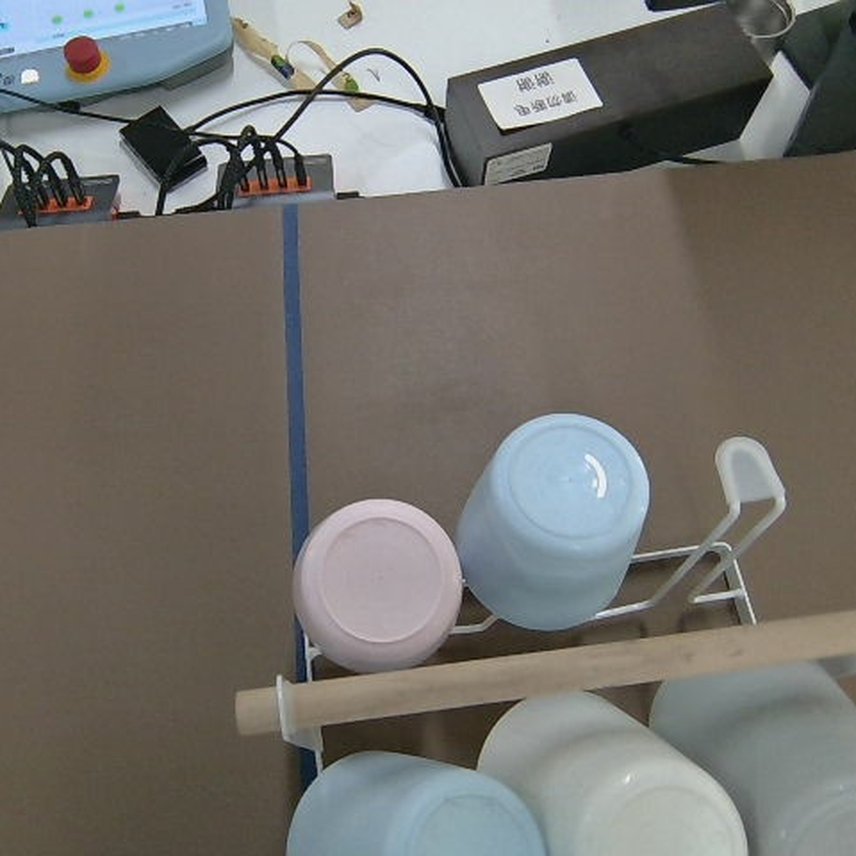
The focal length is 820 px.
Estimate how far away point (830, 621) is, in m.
0.263
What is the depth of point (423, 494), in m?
0.467
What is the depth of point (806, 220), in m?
0.517
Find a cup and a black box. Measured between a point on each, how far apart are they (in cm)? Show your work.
Cup: at (551, 518), depth ≈ 29.5 cm
Black box: at (680, 81), depth ≈ 60.8 cm
Gap in the image plane ≈ 33.6 cm
Depth gap = 60.8 - 29.5 = 31.3 cm
Distance = sqrt(gap in the image plane^2 + depth gap^2) = sqrt(33.6^2 + 31.3^2) = 45.9 cm
